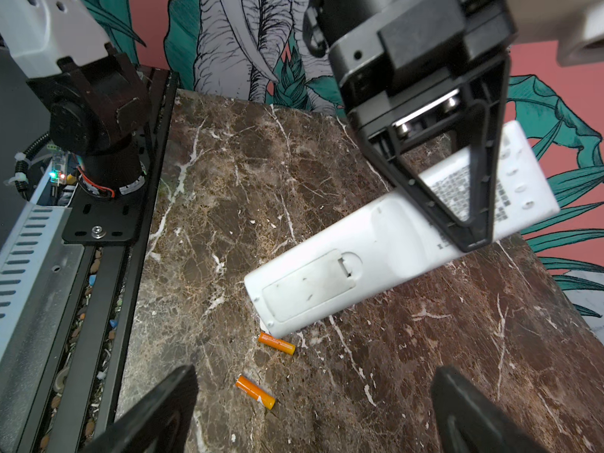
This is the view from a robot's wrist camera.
Seen from the camera, of the point at column 92, row 243 and the remote control at column 344, row 275 the further one is the point at column 92, row 243.
From the viewpoint of this photo, the point at column 33, row 168 is 34.7 cm away.
The point at column 37, row 287 and the point at column 589, row 398 differ in depth, and the closer of them is the point at column 37, row 287.
In this image, the depth of the point at column 592, row 301 is roughly 45.2 cm.
The point at column 68, row 107 lies at a distance from the remote control at column 344, row 275 of about 28.1 cm.
From the look of it, the point at column 68, row 107 is 23.9 cm from the camera.
Measured point to point, the point at column 37, row 287 and the point at column 33, row 168 are 17.1 cm apart.
Looking through the camera, the point at column 223, row 207 is about 38.6 cm away.
